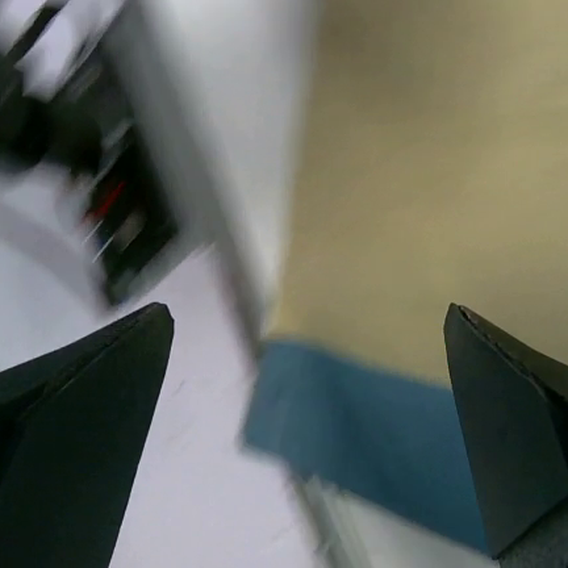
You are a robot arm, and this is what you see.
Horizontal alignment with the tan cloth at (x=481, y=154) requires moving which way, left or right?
right
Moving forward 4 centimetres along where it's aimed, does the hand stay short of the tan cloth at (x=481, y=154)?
yes
